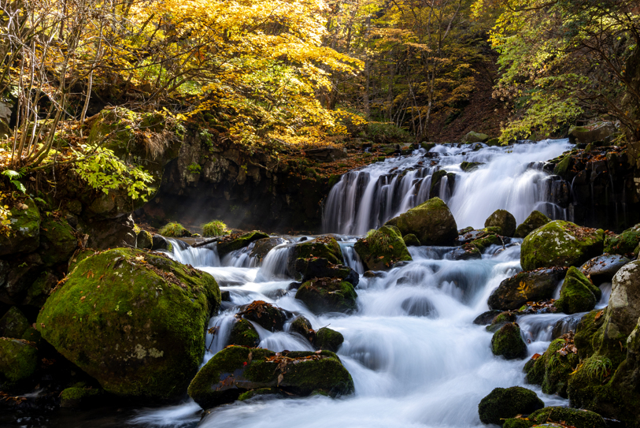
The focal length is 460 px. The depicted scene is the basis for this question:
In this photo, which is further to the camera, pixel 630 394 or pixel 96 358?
pixel 96 358

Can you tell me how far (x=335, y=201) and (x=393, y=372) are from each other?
11.3 m

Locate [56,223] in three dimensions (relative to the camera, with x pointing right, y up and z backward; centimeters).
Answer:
(-425, -15, -735)

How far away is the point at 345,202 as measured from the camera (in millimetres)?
17051

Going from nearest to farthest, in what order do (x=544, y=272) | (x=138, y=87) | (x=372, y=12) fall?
(x=544, y=272) < (x=138, y=87) < (x=372, y=12)

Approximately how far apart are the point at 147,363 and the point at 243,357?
1170mm

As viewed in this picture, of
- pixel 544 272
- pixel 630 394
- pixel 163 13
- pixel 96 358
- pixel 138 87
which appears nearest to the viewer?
pixel 630 394

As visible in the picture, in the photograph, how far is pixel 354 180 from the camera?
56.6 feet

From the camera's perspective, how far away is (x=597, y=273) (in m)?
7.02

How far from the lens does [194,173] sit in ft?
52.5

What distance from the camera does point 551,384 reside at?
5.05 metres

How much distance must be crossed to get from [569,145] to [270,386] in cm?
1395

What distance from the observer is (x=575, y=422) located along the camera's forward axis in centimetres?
384

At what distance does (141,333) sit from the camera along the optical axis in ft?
18.0

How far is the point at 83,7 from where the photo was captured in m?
6.92

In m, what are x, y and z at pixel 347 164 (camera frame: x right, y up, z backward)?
(1.12, 2.00, -18.45)

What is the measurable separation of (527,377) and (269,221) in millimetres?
13949

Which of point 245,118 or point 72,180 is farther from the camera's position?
point 245,118

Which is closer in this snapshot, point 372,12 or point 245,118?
point 245,118

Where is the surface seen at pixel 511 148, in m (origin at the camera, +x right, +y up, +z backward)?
(7.08, 2.41, -16.87)

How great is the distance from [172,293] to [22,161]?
3511mm

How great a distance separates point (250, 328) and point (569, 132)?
14226mm

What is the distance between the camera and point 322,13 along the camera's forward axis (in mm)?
19686
